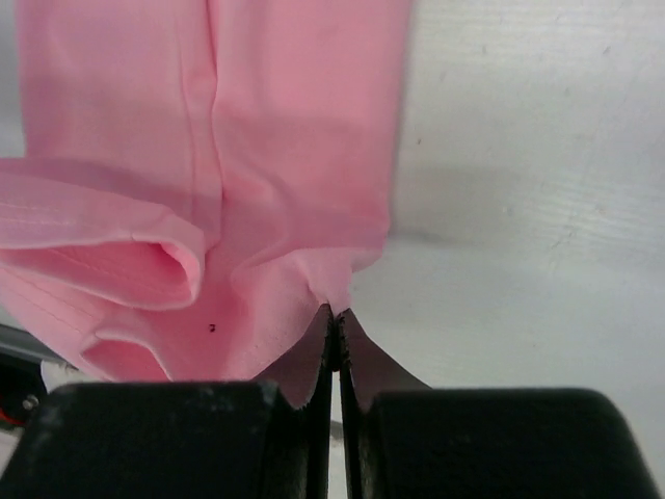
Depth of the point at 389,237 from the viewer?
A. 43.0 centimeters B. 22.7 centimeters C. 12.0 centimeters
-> B
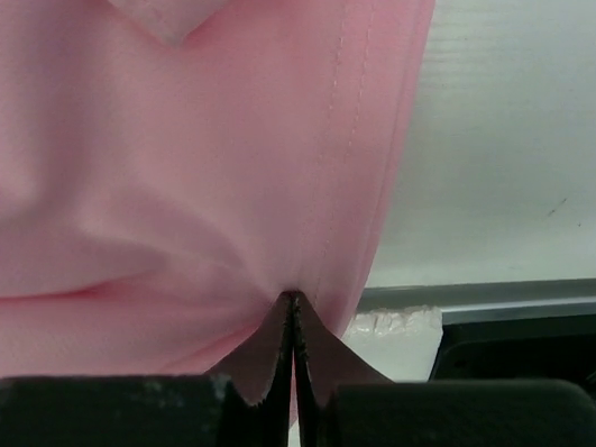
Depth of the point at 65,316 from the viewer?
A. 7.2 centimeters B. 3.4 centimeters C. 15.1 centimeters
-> C
